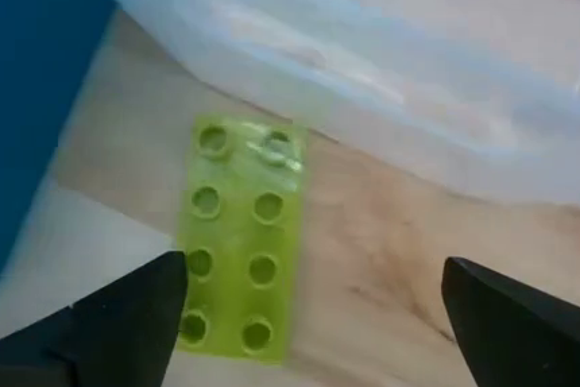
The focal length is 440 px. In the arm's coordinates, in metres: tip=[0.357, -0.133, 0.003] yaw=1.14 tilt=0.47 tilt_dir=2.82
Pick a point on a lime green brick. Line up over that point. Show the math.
Lime green brick: at (239, 235)
Spot straight below the gripper: (315, 268)
Gap right in the image ≈ -0.021 m
Gap up in the image ≈ 0.009 m
Image right, in the arm's axes = (cos(yaw), sin(yaw)) = (cos(1.14), sin(1.14)) = (0.418, 0.909)
Image up, in the arm's axes = (-sin(yaw), cos(yaw)) = (-0.909, 0.418)
Move = gap right * image right + gap up * image up = -0.021 * (0.418, 0.909) + 0.009 * (-0.909, 0.418) = (-0.017, -0.015) m
Target = tip + move = (0.357, -0.133) + (-0.017, -0.015) = (0.340, -0.148) m
Distance to move = sqrt((-0.017)^2 + (-0.015)^2) = 0.023 m
Already lined up (within 0.02 m)? 0.023 >= 0.02, so no
